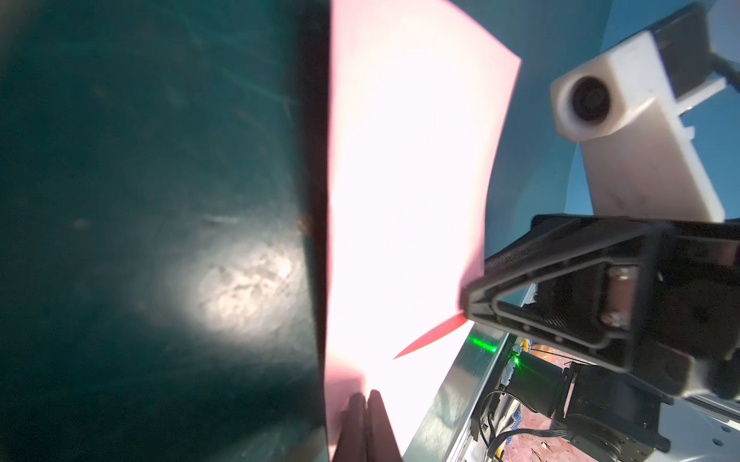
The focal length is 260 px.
Could you estimate how far the surface at (315, 394) is from the camera, in cm? 7.7
please estimate depth for the bright sheet at (409, 180)
(Unit: cm) 7.3
Depth reading at the surface at (466, 439), in cm? 30.7
Tell me if the surface at (164, 284) is beyond 9.7 cm from the camera. No
Estimate the real-world distance between the surface at (164, 284) and the bright sheet at (409, 180). (Unit: cm) 5.9
How much distance separates the camera from the surface at (67, 138), in cm? 3.2
Tell me if the surface at (555, 267) is farther away than the surface at (112, 437). Yes
How much distance separates the camera from the surface at (482, 77), in cm? 8.6
